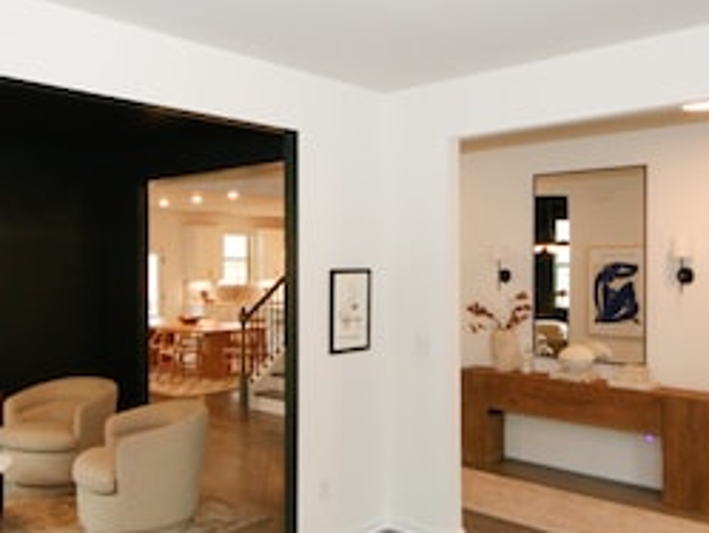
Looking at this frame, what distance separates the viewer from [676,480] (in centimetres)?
492

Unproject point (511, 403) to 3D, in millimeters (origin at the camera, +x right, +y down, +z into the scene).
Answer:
(1279, 1143, 5753)

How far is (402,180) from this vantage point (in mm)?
4638

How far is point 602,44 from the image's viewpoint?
360 cm

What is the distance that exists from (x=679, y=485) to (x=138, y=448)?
12.1 ft

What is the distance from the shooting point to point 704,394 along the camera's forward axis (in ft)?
16.6

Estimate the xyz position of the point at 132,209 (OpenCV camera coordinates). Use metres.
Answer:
(-2.22, -0.54, 6.99)

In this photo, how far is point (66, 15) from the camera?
3.04 m

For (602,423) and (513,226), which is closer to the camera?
(602,423)

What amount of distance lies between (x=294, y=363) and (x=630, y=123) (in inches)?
128

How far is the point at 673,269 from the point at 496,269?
1.49m

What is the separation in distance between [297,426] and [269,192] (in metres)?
6.78

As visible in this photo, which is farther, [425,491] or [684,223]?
[684,223]

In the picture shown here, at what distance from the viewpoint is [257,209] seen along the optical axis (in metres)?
13.0

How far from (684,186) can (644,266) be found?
2.14ft

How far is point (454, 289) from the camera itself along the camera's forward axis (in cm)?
446

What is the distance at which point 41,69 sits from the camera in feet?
9.67

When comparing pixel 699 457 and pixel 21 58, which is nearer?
pixel 21 58

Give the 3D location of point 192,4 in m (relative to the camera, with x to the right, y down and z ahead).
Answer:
(-0.69, -1.09, 2.99)

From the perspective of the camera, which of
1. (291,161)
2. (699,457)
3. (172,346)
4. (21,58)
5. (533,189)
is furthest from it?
(172,346)

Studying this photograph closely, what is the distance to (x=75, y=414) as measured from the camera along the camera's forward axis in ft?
17.8

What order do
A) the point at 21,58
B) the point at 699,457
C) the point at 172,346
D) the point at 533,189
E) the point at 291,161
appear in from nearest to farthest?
the point at 21,58 → the point at 291,161 → the point at 699,457 → the point at 533,189 → the point at 172,346

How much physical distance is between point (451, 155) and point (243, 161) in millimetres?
1766
